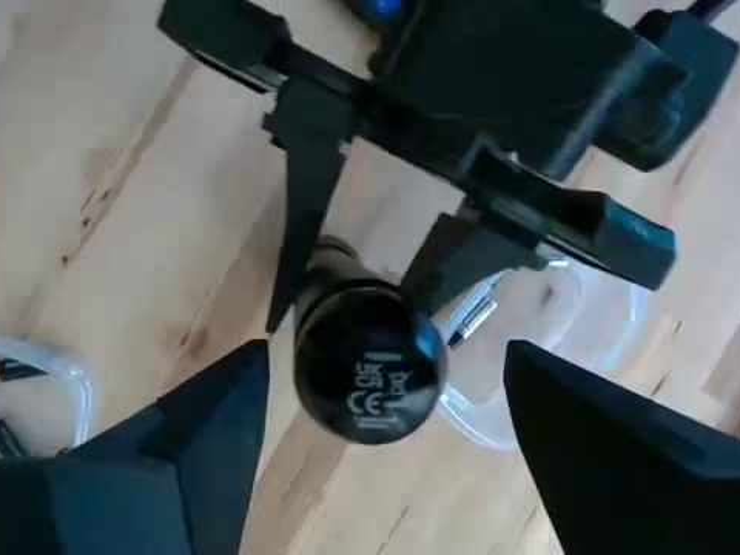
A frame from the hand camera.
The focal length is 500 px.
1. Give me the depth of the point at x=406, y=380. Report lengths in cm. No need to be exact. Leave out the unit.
13
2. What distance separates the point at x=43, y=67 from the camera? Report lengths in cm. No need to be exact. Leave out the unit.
29
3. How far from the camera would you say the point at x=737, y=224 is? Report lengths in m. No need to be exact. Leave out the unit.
0.38
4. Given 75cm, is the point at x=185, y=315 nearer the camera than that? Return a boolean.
True
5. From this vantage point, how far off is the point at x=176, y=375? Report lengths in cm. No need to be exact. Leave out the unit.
32
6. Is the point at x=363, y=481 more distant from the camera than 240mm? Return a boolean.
True
